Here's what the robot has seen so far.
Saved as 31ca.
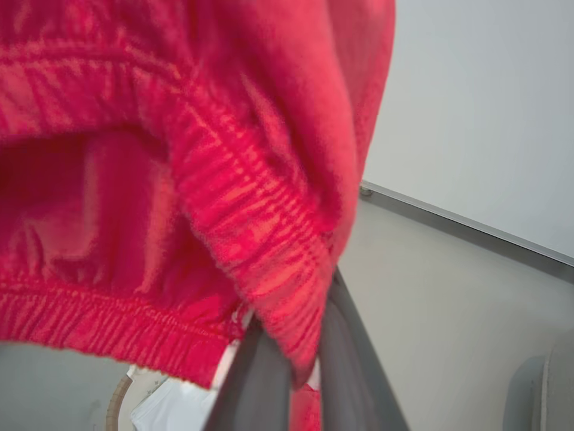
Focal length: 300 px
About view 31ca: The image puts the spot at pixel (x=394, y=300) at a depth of 56 cm.
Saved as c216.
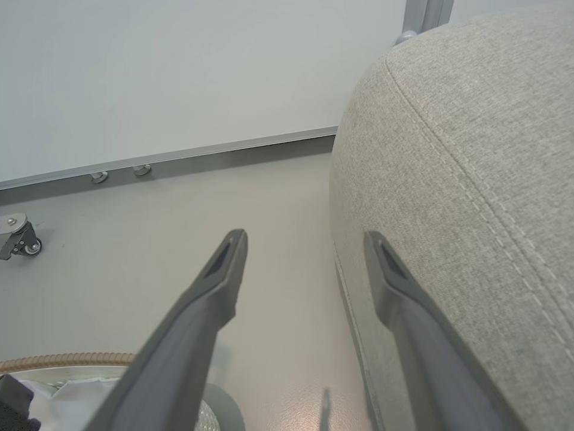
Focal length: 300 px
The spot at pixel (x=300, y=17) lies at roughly 43 cm from the camera.
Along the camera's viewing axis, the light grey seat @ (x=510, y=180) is 12 cm out.
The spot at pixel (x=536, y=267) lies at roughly 10 cm from the camera.
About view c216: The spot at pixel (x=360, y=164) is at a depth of 22 cm.
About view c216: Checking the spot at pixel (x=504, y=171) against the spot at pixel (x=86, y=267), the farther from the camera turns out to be the spot at pixel (x=86, y=267).
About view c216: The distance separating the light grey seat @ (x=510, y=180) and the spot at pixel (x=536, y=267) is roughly 4 cm.
